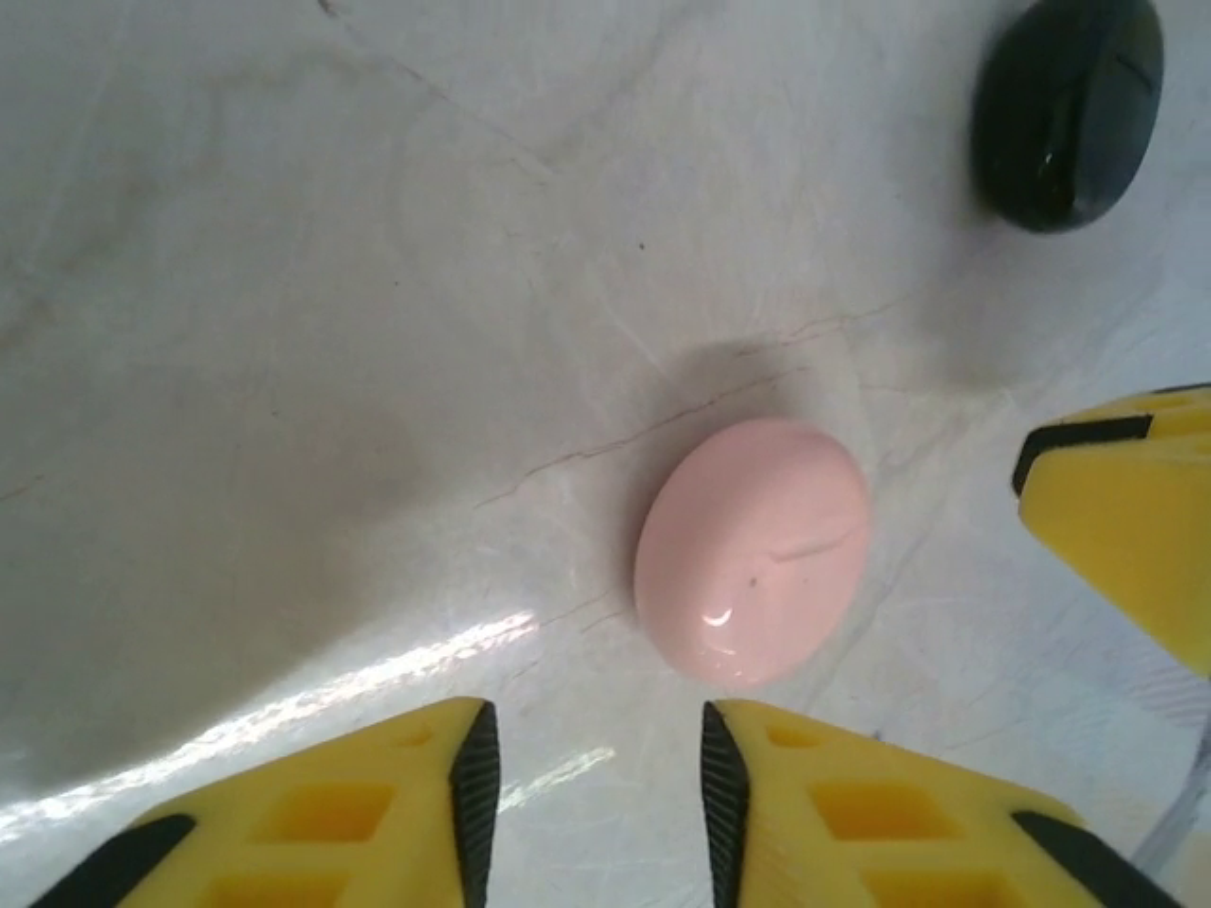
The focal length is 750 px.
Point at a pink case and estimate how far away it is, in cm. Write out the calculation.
Location: (752, 551)
Endpoints: (690, 675), (814, 428)
Apparent size = sqrt((814 - 690)**2 + (675 - 428)**2) = 276 px
Actual size ~ 4.7 cm
Distance from the camera = focal length * actual size / apparent size = 750 * 4.7 / 276 = 12.8 cm
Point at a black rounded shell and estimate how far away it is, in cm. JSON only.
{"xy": [1066, 108], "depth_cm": 14.3}
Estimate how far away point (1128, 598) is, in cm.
12.3
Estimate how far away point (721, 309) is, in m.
0.13
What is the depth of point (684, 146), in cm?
11.3
